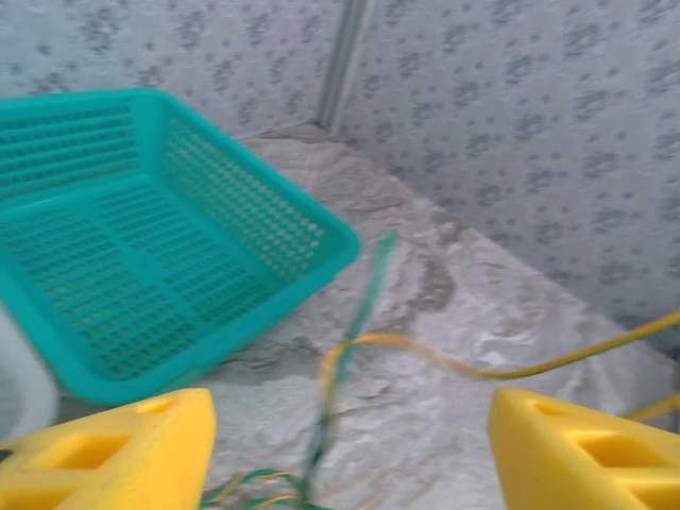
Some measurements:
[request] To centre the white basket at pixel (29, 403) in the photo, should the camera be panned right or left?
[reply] Left
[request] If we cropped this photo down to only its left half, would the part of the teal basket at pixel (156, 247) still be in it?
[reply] Yes
